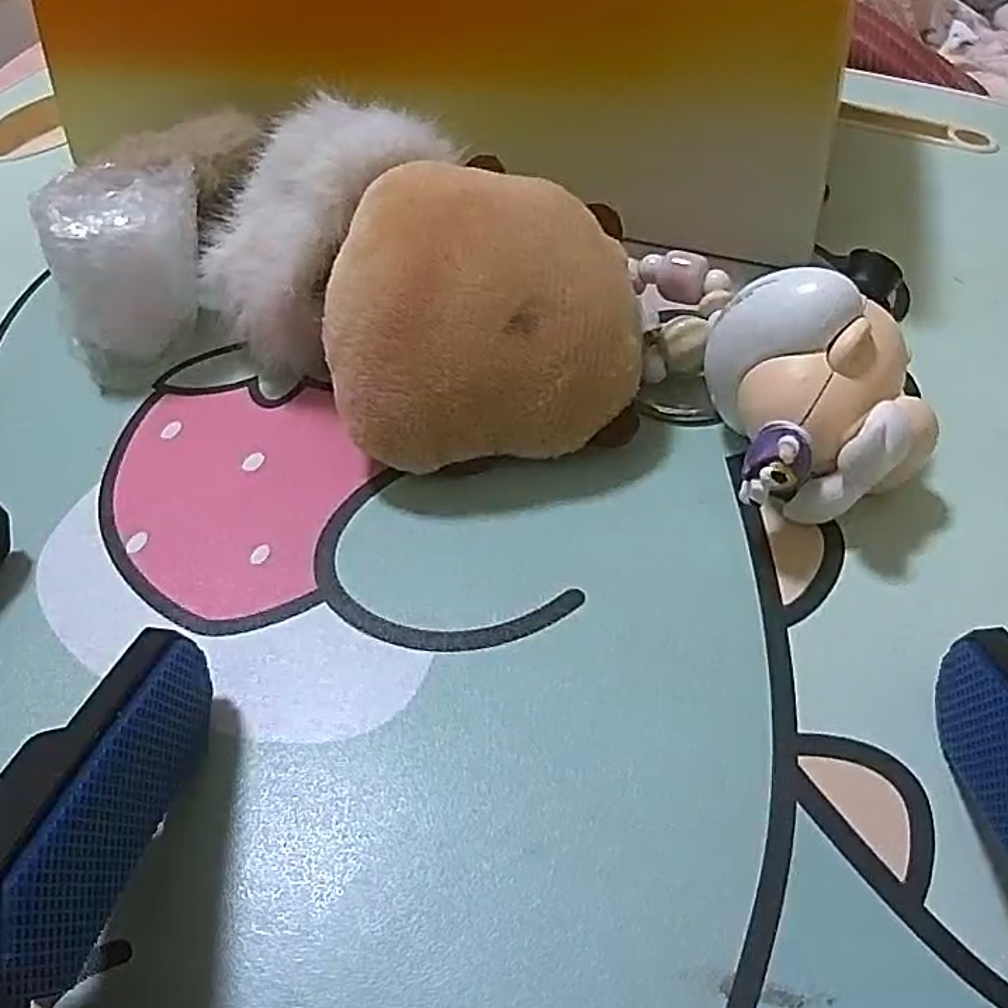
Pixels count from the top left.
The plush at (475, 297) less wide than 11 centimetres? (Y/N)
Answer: Y.
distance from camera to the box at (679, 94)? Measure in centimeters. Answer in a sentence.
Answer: The depth of the box at (679, 94) is 17.2 centimetres.
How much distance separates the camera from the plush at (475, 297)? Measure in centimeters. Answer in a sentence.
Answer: From where the picture was taken, the plush at (475, 297) is about 12.7 centimetres away.
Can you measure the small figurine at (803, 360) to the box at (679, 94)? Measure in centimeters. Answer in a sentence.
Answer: The direct distance between the small figurine at (803, 360) and the box at (679, 94) works out to 7.5 centimetres.
